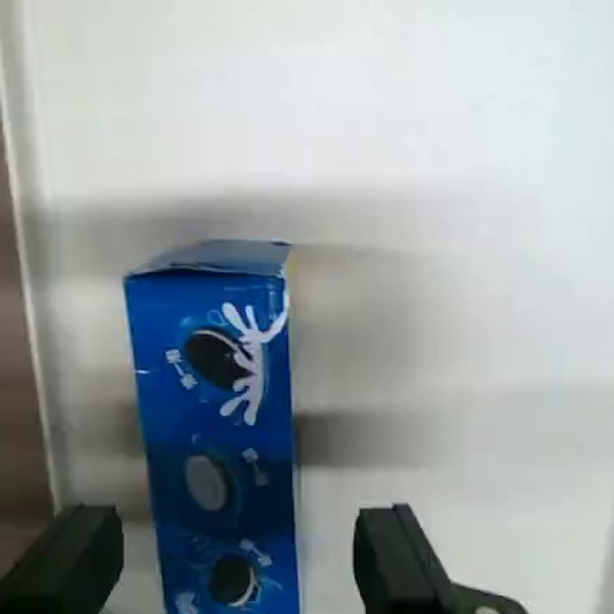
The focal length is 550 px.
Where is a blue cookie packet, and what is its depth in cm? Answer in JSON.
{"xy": [220, 453], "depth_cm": 18.6}
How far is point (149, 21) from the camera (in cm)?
20.5
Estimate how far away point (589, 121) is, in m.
0.197
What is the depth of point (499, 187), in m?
0.207
